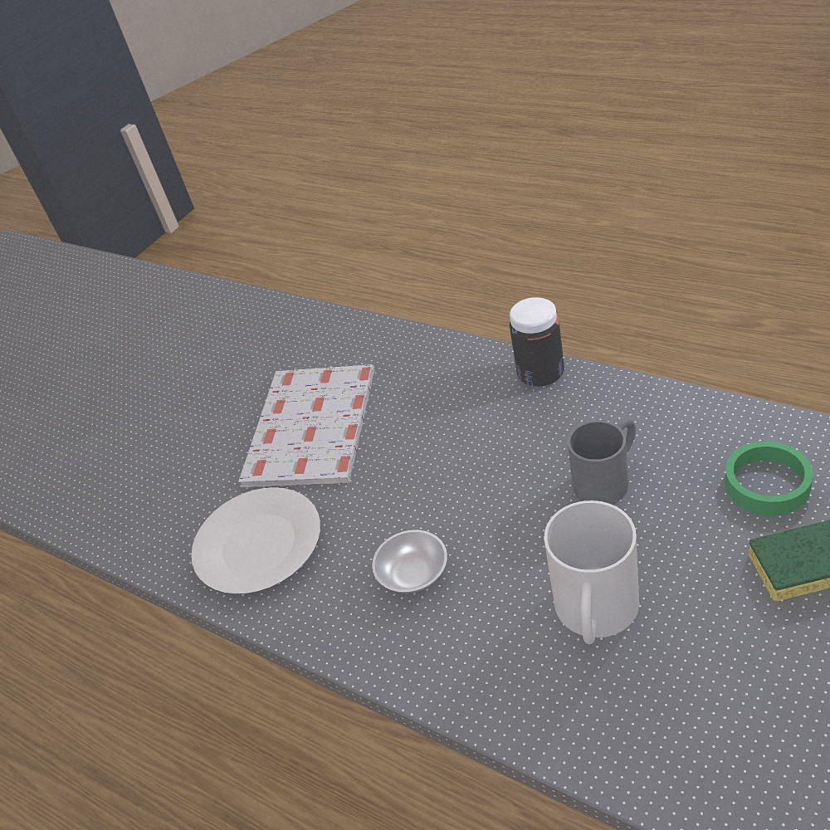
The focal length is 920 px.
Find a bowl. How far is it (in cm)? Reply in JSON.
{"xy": [409, 561], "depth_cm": 107.6}
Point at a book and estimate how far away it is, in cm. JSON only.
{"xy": [309, 427], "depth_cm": 126.7}
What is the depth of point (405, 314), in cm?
265.7
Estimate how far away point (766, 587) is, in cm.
96.1
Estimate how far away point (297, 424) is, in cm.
127.7
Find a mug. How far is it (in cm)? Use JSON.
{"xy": [601, 472], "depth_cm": 104.3}
